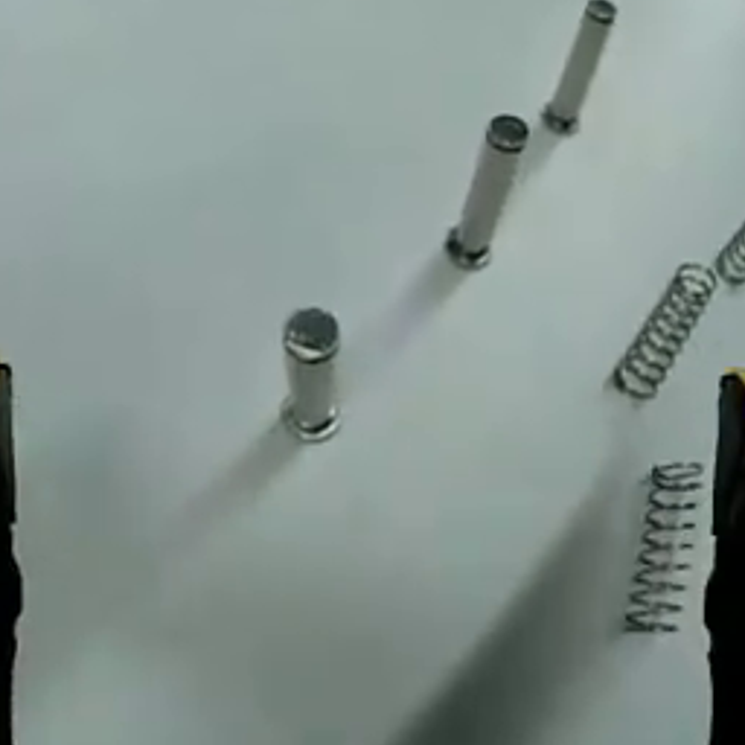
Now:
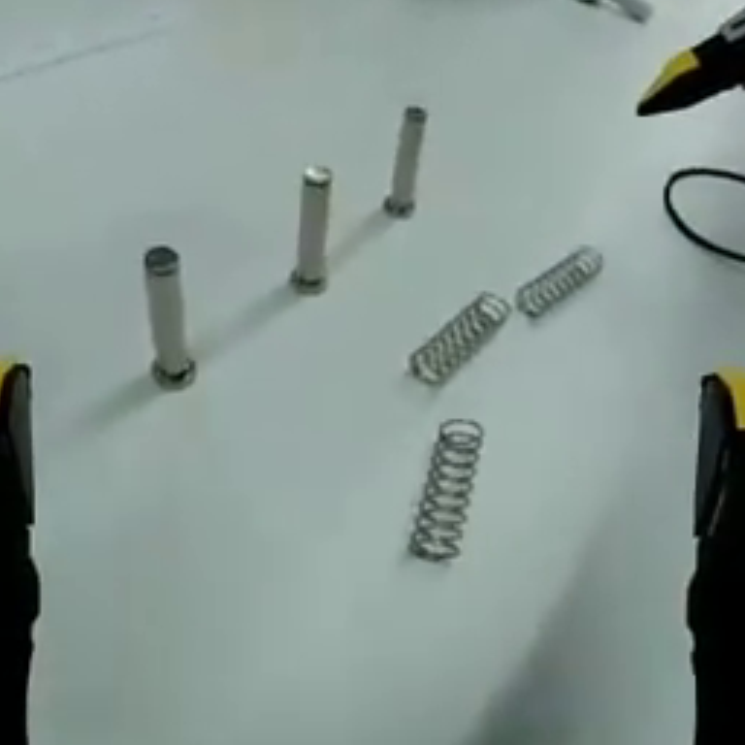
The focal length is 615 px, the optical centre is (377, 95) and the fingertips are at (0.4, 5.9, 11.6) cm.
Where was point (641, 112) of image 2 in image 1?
out of view
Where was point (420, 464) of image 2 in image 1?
[628, 508]
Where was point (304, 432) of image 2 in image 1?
[491, 489]
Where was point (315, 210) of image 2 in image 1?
[496, 177]
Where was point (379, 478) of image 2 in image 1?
[581, 528]
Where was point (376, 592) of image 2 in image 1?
[585, 676]
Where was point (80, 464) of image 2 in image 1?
[221, 554]
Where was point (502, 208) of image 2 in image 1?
[676, 118]
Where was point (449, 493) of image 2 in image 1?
[667, 547]
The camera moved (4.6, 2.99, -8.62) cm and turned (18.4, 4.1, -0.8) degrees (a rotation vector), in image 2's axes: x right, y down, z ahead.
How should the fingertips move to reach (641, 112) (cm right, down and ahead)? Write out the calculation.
Same point in image 1: out of view, so can't triangulate
Estimated depth ~ 33.2 cm
Right of the camera ~ 15.3 cm
Down from the camera ~ 1.0 cm
From the fingertips = (right, down, depth) - fingertips = (15.3, 1.0, 33.2) - (0.4, 5.9, 11.6) = (14.9, -4.9, 21.6) cm
Is that point where the fingertips would close? no
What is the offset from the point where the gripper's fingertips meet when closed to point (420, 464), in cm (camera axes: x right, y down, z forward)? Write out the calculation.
Same point in image 1: (628, 508)
Lens distortion: too large to triangulate
Estimated depth ~ 18.0 cm
Right of the camera ~ 1.4 cm
Down from the camera ~ 12.4 cm
From the fingertips = (right, down, depth) - fingertips = (1.4, 12.4, 18.0) - (0.4, 5.9, 11.6) = (1.0, 6.5, 6.4) cm
Is that point where the fingertips would close? no
